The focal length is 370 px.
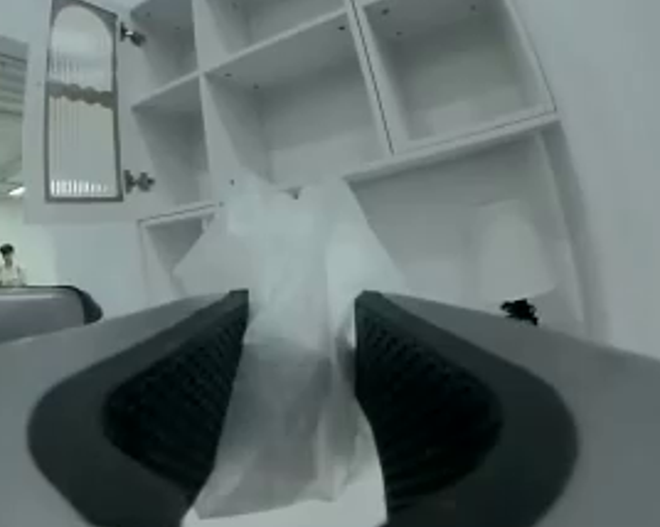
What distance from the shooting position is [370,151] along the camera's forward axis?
90.9 cm

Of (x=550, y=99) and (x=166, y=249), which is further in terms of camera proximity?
(x=166, y=249)

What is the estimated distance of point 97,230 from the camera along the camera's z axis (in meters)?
1.519

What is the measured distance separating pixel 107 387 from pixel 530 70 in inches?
27.60

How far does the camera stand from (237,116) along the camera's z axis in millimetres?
897

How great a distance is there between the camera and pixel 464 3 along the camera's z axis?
2.156 feet

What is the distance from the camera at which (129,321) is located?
9.0cm

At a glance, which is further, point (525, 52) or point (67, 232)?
point (67, 232)

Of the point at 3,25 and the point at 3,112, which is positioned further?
the point at 3,112

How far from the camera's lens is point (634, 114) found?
65.6 cm

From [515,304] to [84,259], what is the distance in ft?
5.616

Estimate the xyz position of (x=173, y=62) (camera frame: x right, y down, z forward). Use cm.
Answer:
(-53.0, -63.9, 104.3)

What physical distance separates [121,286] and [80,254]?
34.5cm

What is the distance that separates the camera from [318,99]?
93.2cm

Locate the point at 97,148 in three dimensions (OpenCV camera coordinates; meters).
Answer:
(-0.594, -0.254, 0.814)

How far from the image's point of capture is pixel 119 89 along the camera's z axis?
86.3 centimetres

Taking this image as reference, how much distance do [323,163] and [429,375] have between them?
92.3cm

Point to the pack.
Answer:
(284, 240)
